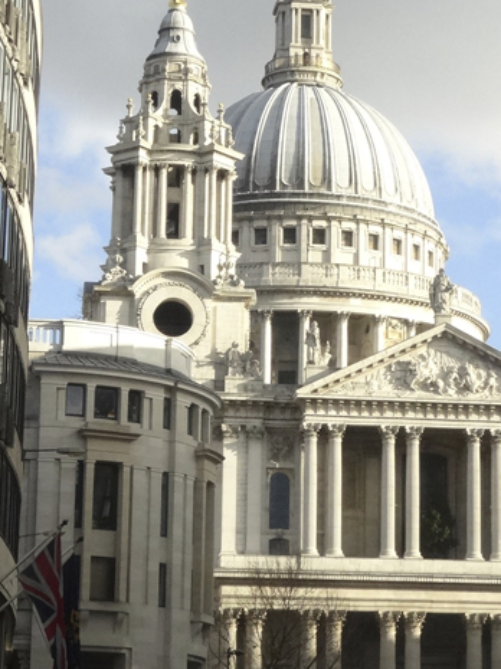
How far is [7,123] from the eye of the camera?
168ft

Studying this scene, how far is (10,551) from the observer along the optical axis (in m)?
57.5

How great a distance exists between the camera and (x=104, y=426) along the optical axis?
79.8 metres

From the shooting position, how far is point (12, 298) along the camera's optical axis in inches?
2107

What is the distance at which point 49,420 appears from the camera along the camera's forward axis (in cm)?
8007

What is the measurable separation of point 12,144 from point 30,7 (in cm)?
552

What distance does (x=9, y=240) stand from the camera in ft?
172

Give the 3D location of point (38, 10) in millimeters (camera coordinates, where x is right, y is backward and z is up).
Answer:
(-5821, -57260, 8894)

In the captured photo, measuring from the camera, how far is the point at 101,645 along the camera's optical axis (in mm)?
79678

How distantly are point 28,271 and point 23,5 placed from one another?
857cm

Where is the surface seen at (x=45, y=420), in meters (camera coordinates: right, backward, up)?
(-7.82, -79.95, -3.29)

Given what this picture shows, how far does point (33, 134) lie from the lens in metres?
57.8

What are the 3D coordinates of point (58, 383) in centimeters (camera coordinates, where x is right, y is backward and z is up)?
(-736, -8034, -187)

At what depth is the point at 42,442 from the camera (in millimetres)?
79974
